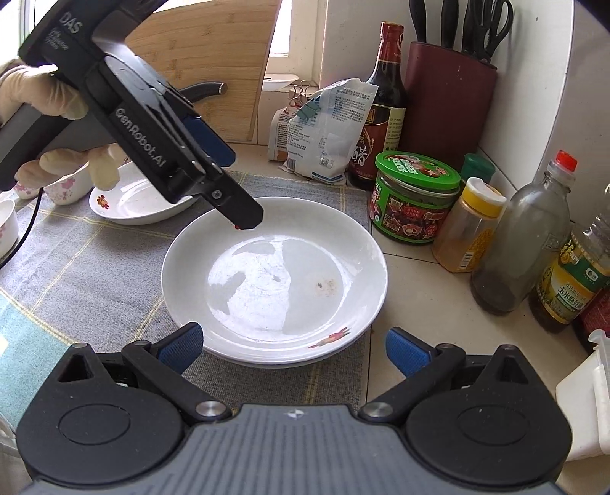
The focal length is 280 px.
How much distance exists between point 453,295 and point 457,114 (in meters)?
0.232

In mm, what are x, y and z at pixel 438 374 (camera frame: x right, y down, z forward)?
(41, 33, 69)

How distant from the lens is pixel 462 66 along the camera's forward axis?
0.239 m

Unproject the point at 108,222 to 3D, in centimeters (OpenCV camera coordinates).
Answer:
(-24.1, -4.7, 30.5)

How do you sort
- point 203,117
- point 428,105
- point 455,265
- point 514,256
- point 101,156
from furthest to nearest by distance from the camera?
point 203,117, point 428,105, point 455,265, point 514,256, point 101,156

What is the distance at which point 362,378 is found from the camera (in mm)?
190

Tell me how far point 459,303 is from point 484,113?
0.257 metres

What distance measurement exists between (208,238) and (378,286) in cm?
15.5

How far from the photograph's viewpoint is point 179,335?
11.2 cm

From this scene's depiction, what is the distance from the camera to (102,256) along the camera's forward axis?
26.1 cm

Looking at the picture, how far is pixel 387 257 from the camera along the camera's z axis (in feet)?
0.951

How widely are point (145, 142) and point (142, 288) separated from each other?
0.180 meters

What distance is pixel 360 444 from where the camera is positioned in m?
0.043

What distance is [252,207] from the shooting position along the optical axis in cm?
15.4

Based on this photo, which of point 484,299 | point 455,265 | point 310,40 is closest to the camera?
point 484,299

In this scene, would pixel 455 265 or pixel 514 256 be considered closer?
pixel 514 256

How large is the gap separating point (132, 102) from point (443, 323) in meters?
0.274

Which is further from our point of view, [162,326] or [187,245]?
[187,245]

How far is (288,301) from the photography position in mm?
224

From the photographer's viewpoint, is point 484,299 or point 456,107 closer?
point 484,299

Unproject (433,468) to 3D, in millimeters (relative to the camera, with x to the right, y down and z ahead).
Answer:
(24, 36, 34)

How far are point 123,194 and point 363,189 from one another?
34.8 centimetres

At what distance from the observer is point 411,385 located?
0.065 meters
